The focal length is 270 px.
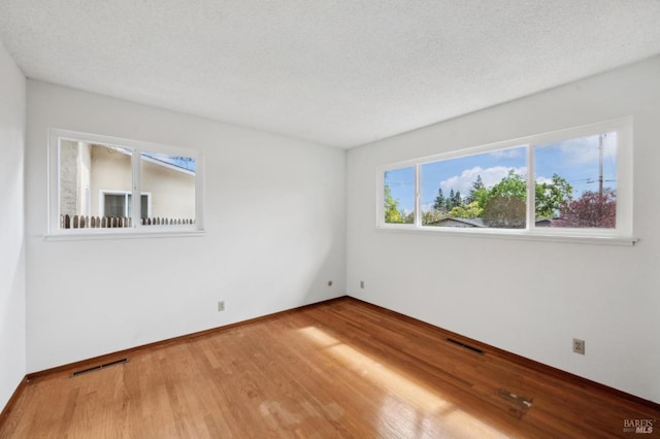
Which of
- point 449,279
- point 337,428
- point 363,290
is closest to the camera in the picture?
point 337,428

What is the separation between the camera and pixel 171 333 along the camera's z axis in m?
2.94

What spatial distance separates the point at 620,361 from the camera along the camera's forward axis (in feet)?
6.76

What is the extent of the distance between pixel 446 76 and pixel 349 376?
266 centimetres

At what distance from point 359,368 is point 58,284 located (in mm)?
2783

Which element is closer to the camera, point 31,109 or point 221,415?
point 221,415

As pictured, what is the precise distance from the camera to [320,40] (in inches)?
69.9

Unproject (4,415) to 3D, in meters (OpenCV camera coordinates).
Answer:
(-2.21, 1.34, 1.83)

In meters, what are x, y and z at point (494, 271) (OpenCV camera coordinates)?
(1.71, 0.54, 2.79)

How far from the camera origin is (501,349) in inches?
107

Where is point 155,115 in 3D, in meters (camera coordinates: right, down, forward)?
(-1.85, -1.10, 2.84)

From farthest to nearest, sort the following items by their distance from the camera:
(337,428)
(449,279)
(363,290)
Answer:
(363,290)
(449,279)
(337,428)

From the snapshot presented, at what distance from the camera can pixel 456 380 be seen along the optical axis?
7.47 ft

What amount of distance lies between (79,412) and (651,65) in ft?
15.6

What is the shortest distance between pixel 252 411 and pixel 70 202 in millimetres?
2435

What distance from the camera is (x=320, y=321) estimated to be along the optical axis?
11.8 ft

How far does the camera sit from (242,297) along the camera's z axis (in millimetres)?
3455

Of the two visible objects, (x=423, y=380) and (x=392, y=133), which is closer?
(x=423, y=380)

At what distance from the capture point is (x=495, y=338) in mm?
2768

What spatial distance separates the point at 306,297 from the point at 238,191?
1.89 meters

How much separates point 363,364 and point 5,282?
9.25 ft

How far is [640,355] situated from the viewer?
1982 mm

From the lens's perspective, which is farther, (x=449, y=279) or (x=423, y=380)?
(x=449, y=279)
